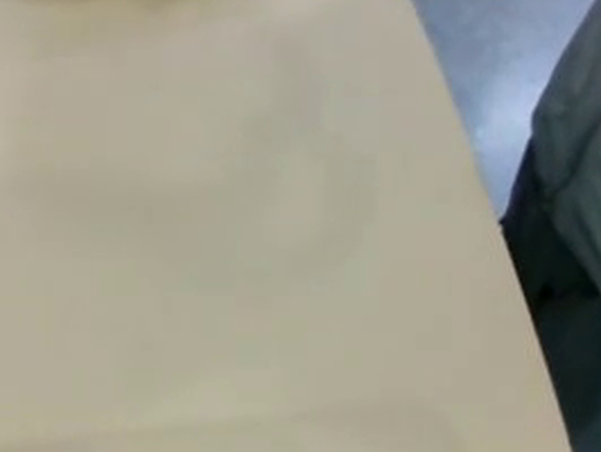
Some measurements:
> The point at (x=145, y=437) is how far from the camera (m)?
0.52 meters
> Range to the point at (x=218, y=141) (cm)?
66 centimeters
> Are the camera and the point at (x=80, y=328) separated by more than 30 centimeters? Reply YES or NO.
YES
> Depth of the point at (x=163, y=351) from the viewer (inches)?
22 inches
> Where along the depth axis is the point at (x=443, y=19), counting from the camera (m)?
2.09 meters
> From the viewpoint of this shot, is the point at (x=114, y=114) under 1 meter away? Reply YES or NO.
YES
